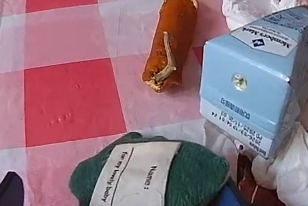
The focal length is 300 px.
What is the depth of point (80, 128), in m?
0.16
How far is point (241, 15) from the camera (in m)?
0.20
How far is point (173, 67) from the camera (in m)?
0.16
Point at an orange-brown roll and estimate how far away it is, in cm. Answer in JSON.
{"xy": [170, 42], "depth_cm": 17.7}
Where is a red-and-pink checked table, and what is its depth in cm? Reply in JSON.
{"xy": [59, 84], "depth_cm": 17.9}
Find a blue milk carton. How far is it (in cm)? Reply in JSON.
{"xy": [267, 69], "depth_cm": 10.2}
